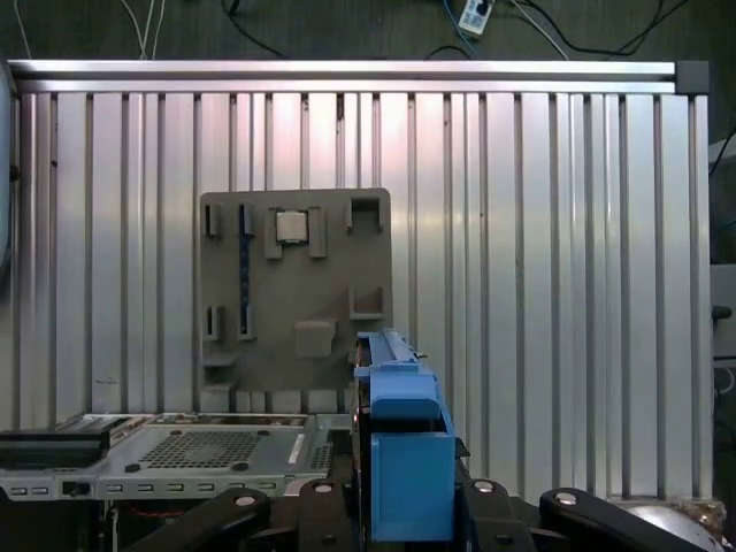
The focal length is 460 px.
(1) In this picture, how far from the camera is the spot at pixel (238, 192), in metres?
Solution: 0.500 metres
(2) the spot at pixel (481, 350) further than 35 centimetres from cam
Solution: yes
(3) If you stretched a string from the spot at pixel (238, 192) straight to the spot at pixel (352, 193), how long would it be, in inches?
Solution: 4.9 inches
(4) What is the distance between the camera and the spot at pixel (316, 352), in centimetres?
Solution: 46.7 centimetres
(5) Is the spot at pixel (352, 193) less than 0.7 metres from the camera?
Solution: yes
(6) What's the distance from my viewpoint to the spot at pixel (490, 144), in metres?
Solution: 0.512 metres
